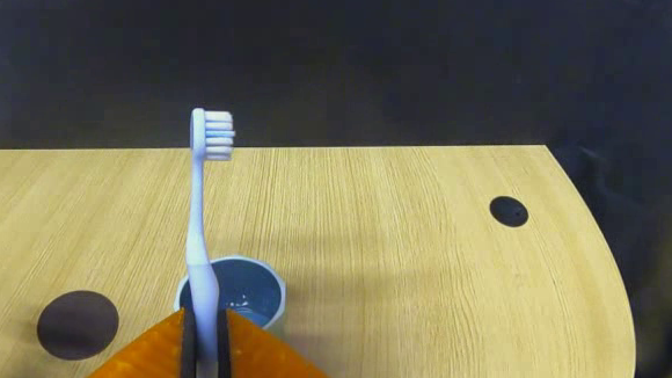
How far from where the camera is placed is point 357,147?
510mm

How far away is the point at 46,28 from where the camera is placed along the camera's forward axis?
31.2 cm

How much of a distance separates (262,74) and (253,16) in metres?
0.083

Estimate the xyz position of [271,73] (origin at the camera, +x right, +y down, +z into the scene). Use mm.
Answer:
(-69, -152, 410)

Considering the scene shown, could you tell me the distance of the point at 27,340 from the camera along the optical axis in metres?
0.258

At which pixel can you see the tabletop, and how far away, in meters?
(440,310), 0.338 meters

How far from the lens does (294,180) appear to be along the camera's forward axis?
463 mm

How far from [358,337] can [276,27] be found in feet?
1.178

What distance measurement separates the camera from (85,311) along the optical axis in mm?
302

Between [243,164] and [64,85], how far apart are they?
0.937ft

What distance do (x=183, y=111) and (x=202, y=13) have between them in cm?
16.1

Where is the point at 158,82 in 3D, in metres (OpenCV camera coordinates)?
(-0.215, -0.151, 0.404)

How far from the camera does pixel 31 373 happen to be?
23.3 cm

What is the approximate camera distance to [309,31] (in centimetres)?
36.9

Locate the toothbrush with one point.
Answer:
(201, 241)

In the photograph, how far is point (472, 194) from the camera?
0.451 metres

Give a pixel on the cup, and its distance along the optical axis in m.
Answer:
[246, 290], 0.281 m

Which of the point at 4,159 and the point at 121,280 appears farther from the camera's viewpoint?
the point at 4,159

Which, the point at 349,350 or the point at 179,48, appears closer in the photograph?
the point at 349,350

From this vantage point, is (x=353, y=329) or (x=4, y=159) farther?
(x=4, y=159)
